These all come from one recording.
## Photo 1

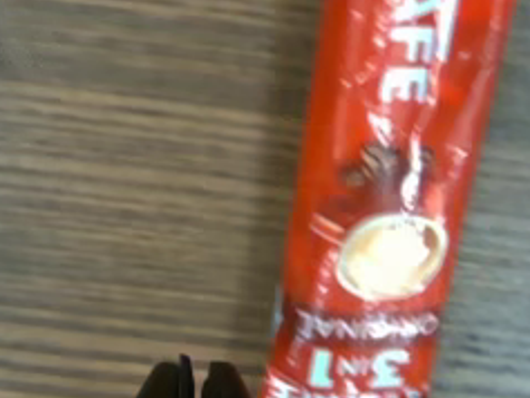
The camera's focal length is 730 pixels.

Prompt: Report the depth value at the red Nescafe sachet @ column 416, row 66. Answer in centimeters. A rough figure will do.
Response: ~11cm

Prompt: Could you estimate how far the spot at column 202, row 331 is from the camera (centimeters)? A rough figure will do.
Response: ~14cm

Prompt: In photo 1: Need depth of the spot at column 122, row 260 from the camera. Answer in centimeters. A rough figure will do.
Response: ~13cm

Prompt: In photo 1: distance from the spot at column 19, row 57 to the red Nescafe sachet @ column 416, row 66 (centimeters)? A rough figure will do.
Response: ~6cm

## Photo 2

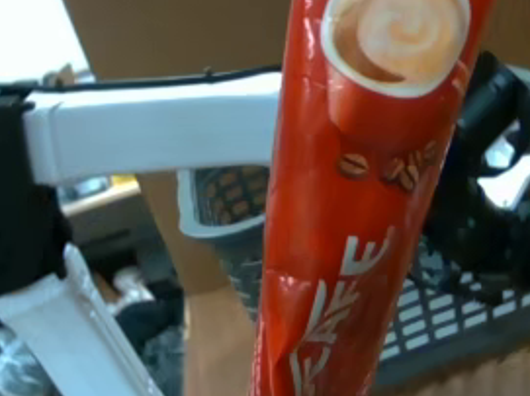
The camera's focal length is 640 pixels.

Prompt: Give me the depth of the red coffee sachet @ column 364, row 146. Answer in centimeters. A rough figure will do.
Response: ~8cm

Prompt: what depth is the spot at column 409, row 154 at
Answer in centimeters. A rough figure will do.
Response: ~8cm

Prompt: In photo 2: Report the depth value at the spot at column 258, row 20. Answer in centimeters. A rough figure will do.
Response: ~96cm

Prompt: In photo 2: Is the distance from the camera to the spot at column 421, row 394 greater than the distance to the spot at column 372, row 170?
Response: yes

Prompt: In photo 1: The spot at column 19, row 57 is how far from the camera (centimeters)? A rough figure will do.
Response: ~11cm

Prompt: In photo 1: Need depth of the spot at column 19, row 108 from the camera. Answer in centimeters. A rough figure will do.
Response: ~12cm

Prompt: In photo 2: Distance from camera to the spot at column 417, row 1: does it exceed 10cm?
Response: no

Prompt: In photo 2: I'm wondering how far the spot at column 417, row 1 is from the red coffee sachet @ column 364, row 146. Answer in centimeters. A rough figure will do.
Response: ~2cm

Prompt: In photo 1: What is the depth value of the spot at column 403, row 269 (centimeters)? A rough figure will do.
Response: ~12cm

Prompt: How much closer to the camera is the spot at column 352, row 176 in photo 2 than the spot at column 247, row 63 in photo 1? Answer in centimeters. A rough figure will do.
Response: 4cm

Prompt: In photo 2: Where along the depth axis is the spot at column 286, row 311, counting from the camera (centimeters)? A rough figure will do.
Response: ~9cm

